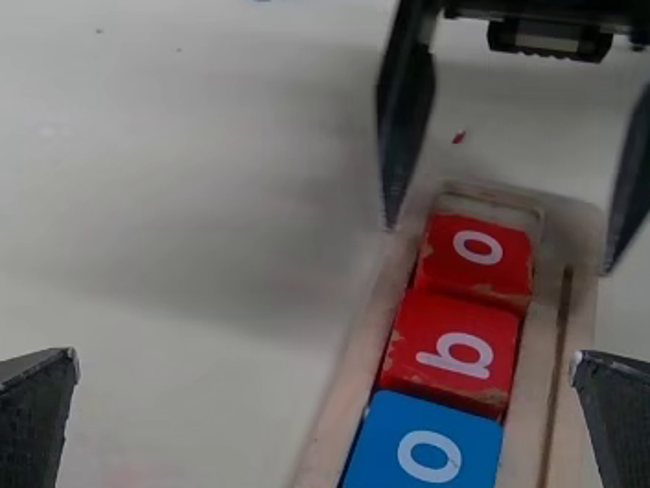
pixel 146,238 camera depth (cm)	23.2
point-to-point distance pixel 520,481–pixel 225,21 (cm)	26.7
pixel 199,120 depth (cm)	28.6
Euclidean pixel 115,76–pixel 146,238 (cm)	11.1
